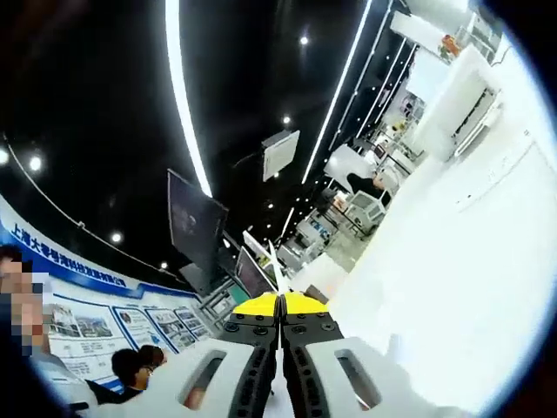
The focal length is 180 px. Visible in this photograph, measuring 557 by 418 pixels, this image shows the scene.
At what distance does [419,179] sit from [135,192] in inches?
114.40

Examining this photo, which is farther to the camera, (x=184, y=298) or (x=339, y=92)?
(x=184, y=298)

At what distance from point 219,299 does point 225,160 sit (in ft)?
13.715

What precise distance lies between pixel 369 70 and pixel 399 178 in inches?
136.83

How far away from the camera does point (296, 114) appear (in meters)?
3.306

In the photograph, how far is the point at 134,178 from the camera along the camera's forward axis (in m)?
1.803

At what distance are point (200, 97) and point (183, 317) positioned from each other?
3.880 m

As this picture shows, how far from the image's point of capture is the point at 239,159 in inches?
125.30

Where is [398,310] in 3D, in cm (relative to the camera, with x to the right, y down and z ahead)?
(19.5, 16.2, 22.1)

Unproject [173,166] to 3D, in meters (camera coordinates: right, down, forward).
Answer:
(-1.487, -0.629, 2.220)

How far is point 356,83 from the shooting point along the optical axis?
3.757 meters

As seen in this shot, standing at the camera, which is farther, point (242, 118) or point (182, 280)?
point (182, 280)

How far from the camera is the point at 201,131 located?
2186 mm

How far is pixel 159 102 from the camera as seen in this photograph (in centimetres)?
143.6

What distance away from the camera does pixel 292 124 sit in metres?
3.462

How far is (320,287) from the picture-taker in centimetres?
188.3
